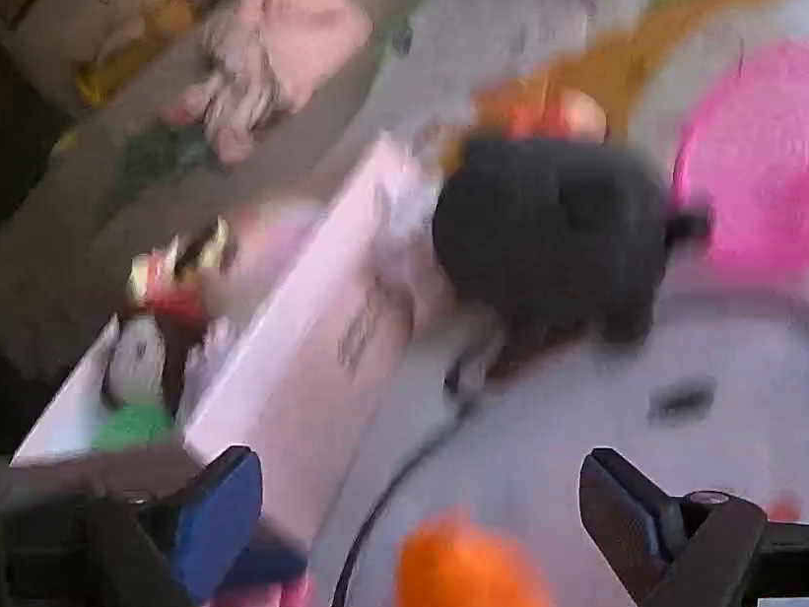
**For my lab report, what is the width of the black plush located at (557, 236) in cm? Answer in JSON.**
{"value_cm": 8.1}

